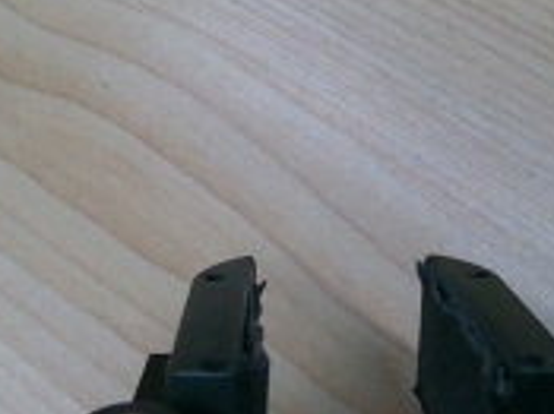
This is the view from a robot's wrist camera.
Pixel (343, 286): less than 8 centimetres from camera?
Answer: no
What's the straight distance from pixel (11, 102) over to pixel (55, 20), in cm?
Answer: Around 2.2 centimetres.
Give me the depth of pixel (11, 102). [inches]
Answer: Approximately 5.9 inches.
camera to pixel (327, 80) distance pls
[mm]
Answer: It's 143 millimetres away.
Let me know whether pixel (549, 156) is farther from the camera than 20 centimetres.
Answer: no
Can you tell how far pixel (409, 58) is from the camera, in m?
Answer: The depth is 0.143 metres.
